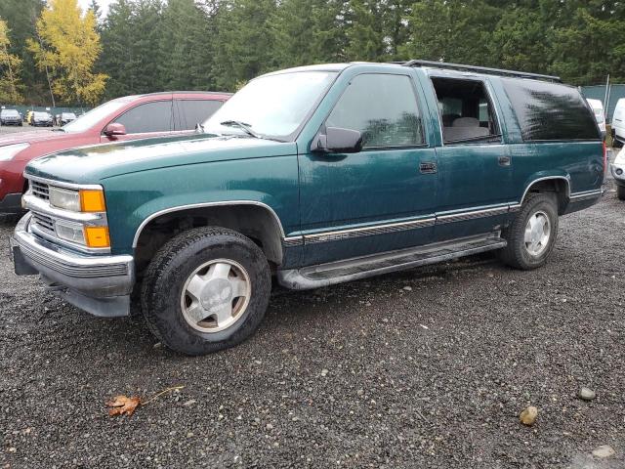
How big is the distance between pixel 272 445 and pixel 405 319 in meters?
1.67

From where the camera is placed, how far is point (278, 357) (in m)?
3.07

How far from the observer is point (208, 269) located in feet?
10.0

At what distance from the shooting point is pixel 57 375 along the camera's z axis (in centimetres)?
284

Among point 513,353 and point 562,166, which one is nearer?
point 513,353

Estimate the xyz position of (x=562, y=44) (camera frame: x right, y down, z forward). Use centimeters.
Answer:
(1380, -1046, 2648)

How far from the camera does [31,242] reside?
3.07 meters

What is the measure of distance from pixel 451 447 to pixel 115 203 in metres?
2.13

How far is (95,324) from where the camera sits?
11.5ft

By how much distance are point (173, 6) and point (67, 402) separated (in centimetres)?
7021

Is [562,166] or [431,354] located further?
[562,166]

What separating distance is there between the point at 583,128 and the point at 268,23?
144 ft

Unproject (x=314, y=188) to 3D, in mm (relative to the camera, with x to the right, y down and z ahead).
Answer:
(17, -314, 3252)

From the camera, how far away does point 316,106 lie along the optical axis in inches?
133

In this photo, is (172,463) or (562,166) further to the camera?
(562,166)

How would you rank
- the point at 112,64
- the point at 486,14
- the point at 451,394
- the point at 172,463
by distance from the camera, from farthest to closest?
the point at 112,64
the point at 486,14
the point at 451,394
the point at 172,463

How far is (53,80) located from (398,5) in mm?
46062

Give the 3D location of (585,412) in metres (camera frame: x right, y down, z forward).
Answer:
(1.44, 0.94, 2.53)

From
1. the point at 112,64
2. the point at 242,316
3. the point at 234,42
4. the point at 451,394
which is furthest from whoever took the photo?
the point at 112,64

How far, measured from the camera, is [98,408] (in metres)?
2.53

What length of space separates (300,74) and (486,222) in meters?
2.12

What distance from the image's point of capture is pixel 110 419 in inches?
96.3

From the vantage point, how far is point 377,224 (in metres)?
3.62
